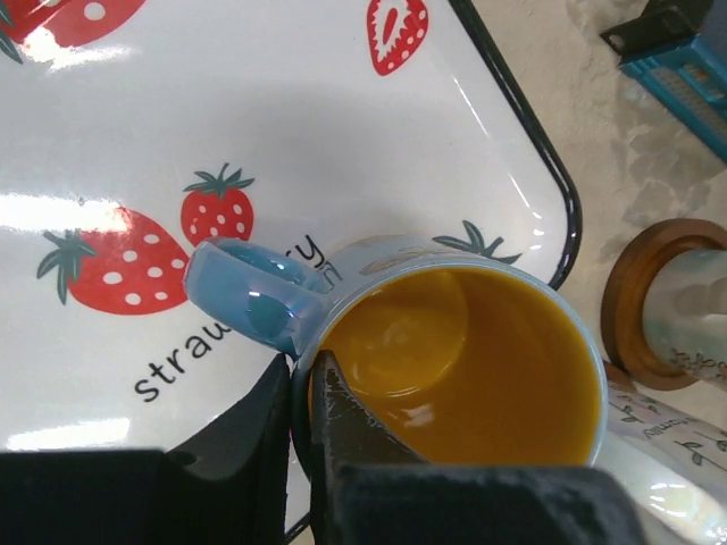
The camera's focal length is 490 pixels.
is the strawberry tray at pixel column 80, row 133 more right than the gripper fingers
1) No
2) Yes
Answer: 1
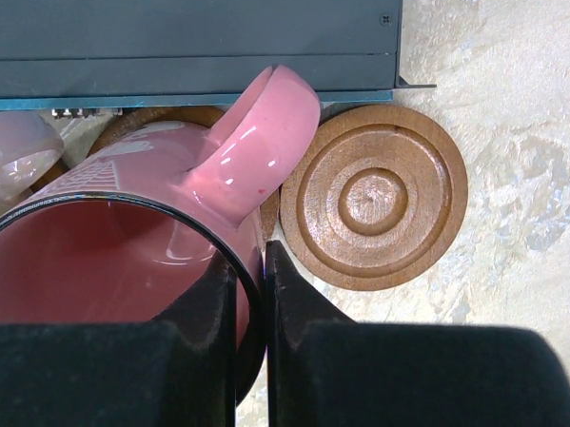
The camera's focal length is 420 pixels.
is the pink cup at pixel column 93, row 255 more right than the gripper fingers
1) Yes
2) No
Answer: 2
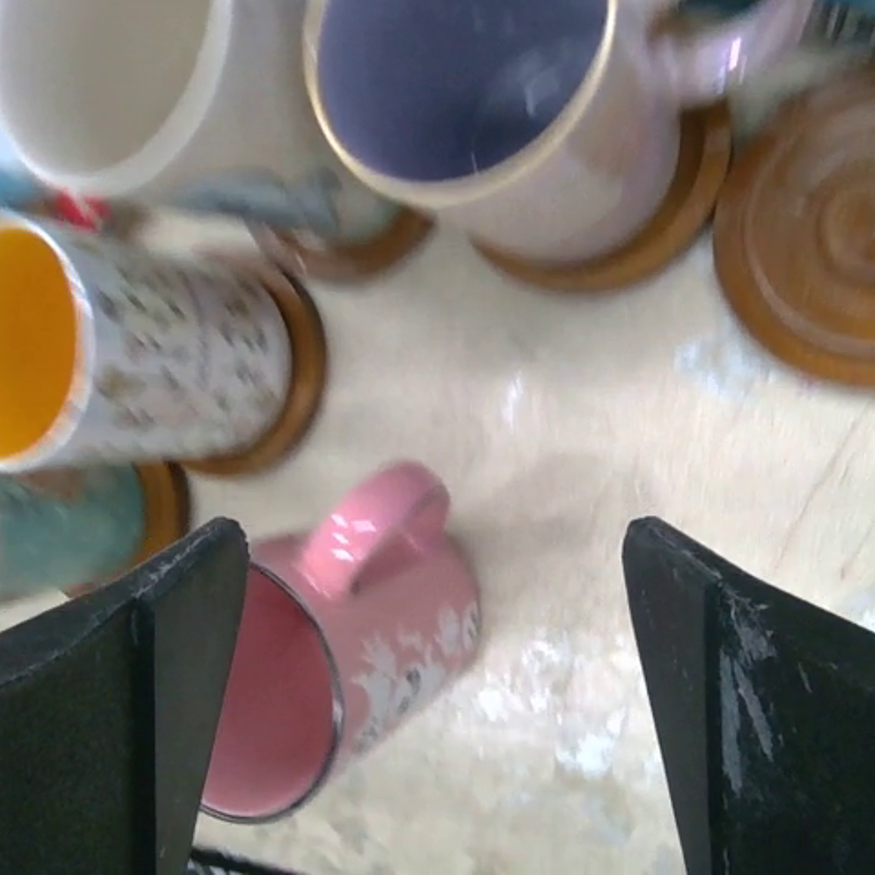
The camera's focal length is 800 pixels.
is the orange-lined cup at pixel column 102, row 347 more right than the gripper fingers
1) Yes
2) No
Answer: 2
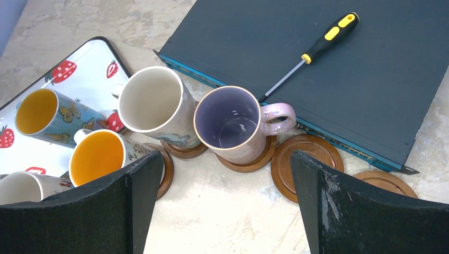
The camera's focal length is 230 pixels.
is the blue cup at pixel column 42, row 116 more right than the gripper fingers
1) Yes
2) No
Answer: 2
